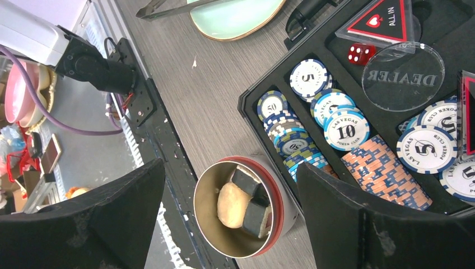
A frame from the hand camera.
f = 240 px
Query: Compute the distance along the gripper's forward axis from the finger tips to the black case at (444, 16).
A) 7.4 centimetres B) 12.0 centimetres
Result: B)
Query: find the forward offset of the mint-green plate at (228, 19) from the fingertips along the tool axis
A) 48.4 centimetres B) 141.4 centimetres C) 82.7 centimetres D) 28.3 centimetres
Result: D)
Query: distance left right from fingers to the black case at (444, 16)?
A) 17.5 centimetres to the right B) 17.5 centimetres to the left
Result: A)
